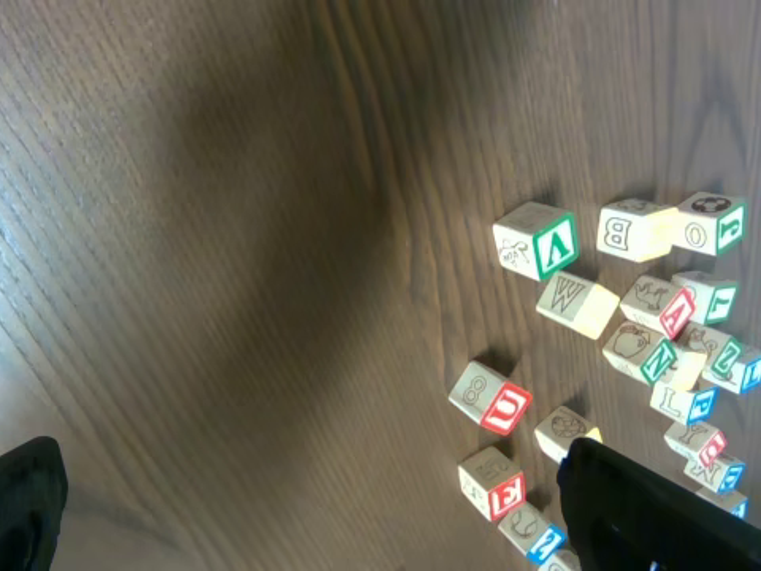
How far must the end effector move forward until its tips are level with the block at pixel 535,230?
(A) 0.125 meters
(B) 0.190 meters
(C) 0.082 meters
B
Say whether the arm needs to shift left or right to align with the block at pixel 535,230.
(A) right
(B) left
A
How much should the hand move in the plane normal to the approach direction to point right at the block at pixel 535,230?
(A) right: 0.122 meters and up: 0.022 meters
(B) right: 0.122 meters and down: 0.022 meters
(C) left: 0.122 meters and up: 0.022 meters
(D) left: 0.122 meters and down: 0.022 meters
B
